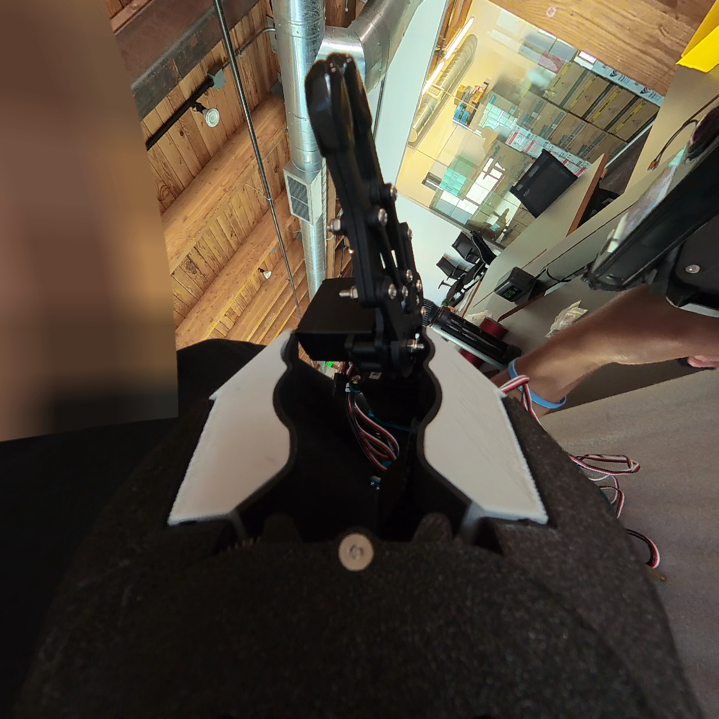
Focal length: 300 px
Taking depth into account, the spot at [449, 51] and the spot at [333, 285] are 4.8 metres apart.
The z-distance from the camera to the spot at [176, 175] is 2.5 metres.
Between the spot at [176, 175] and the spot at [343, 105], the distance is 3.2 metres.
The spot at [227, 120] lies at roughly 2.6 metres from the camera.
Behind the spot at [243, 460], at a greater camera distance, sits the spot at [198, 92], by 2.1 metres.
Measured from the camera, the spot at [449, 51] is 3.4 metres away.
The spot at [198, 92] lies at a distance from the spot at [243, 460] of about 3.1 metres.
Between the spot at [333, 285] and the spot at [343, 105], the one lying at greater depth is the spot at [333, 285].
